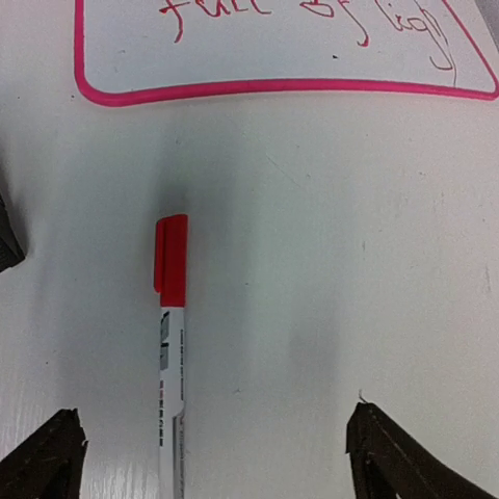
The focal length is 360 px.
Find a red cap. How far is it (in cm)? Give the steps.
Pixel: (173, 228)
Edges: (169, 306), (172, 216)
Size in pixels = sqrt((172 - 169)^2 + (306 - 216)^2) = 90 px
True size: about 4.0 cm
Depth = focal length * true size / size in pixels = 360 * 4.0 / 90 = 16.0 cm
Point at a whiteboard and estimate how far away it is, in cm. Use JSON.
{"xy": [149, 51], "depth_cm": 18.7}
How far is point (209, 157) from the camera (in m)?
0.177
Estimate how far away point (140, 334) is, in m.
0.152
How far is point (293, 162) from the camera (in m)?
0.183
